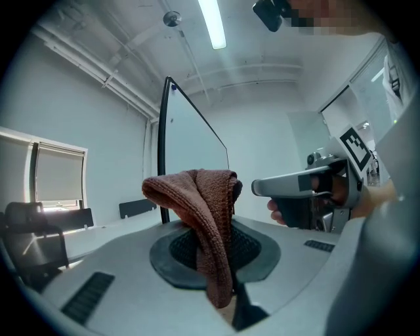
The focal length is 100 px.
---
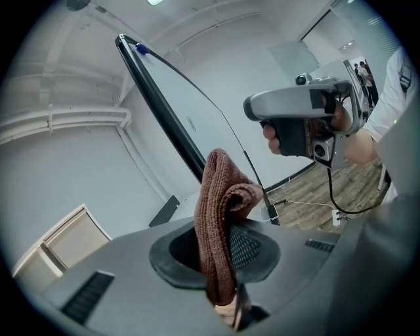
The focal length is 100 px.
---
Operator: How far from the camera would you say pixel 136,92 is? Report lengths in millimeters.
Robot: ~1461 mm
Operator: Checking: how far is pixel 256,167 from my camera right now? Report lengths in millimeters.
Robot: ~1730 mm
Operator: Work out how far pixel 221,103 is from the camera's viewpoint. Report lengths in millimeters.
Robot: ~1436 mm
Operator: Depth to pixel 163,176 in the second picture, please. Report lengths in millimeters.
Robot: ~1926 mm
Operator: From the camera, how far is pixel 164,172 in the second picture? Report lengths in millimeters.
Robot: ~1931 mm
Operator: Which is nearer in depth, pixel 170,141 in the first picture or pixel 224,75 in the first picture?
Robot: Pixel 170,141 in the first picture
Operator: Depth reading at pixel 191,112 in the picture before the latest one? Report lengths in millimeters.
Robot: ~490 mm
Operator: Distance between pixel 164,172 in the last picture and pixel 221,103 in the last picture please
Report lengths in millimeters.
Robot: ~1661 mm
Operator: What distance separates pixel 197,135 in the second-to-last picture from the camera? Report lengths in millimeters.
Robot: ~535 mm
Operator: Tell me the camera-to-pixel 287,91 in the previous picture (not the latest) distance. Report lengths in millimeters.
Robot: ~1585 mm
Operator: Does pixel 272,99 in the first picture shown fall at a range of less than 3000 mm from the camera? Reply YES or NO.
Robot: YES
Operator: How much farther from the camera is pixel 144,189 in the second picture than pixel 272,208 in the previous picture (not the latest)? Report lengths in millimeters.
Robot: 1405 mm
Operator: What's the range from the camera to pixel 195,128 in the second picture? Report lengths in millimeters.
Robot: ~136 mm
